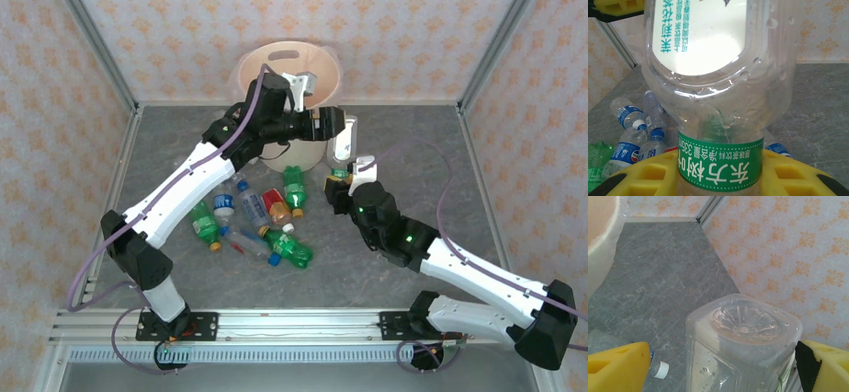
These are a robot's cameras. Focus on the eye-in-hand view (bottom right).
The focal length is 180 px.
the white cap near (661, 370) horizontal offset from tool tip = 12.2 cm left
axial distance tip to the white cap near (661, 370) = 17.4 cm
